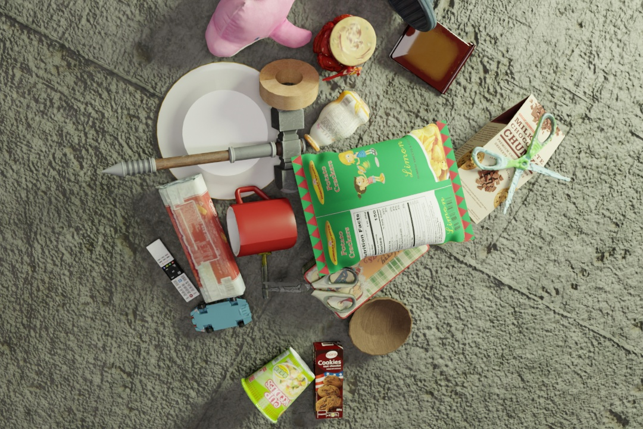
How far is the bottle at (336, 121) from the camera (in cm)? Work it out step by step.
Opposite edges: (309, 145), (362, 99)
Actual span ≈ 11.4 cm
Span in the image = √((362 − 309)² + (145 − 99)²) = 70 px
Focal length ≈ 550 px
Distance = focal length × actual span / span in the image = 550 × 11.4 / 70 = 89.6 cm
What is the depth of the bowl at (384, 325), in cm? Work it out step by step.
Opposite edges: (349, 325), (411, 325)
Actual span ≈ 11.5 cm
Span in the image = 411 − 349 = 62 px
Distance = focal length × actual span / span in the image = 550 × 11.5 / 62 = 102.0 cm
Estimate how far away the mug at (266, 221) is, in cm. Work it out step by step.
Opposite edges: (226, 221), (296, 221)
Actual span ≈ 11.6 cm
Span in the image = 296 − 226 = 70 px
Distance = focal length × actual span / span in the image = 550 × 11.6 / 70 = 91.1 cm
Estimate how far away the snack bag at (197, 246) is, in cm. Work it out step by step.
Opposite edges: (179, 179), (226, 298)
Actual span ≈ 21.9 cm
Span in the image = √((226 − 179)² + (298 − 179)²) = 128 px
Distance = focal length × actual span / span in the image = 550 × 21.9 / 128 = 94.1 cm
